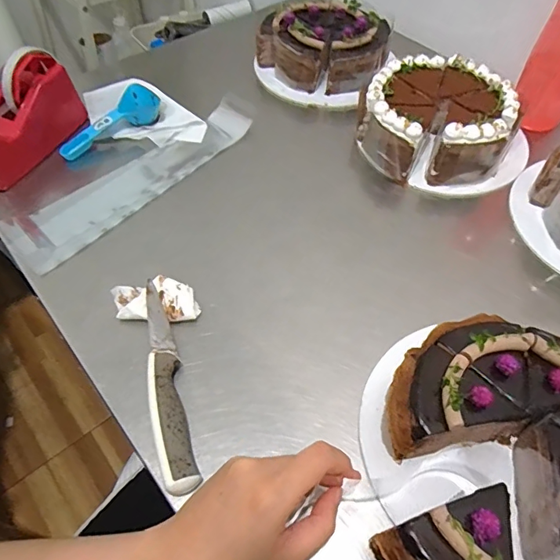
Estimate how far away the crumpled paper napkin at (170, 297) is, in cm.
43.1
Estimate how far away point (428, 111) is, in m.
0.523
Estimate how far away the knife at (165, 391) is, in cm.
38.1
